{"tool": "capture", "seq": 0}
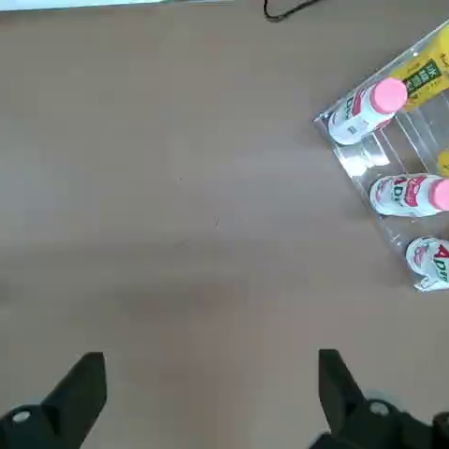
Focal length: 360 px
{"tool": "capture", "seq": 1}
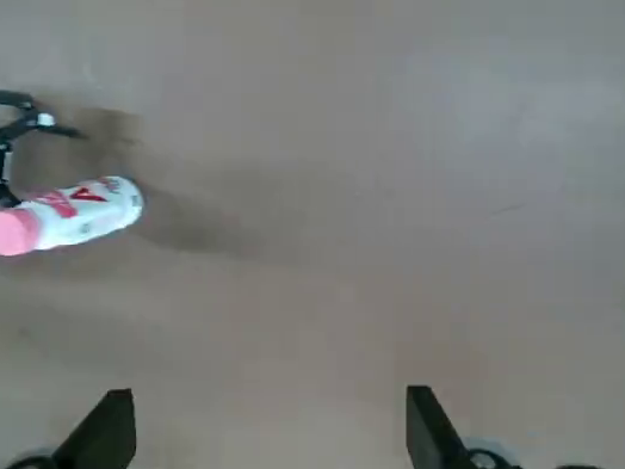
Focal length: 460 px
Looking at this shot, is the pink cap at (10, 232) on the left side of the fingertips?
yes
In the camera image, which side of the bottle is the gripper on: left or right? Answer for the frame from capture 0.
left
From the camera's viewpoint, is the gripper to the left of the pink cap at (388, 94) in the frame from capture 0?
yes
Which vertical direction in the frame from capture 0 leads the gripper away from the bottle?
down
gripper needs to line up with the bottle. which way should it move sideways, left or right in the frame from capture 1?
left
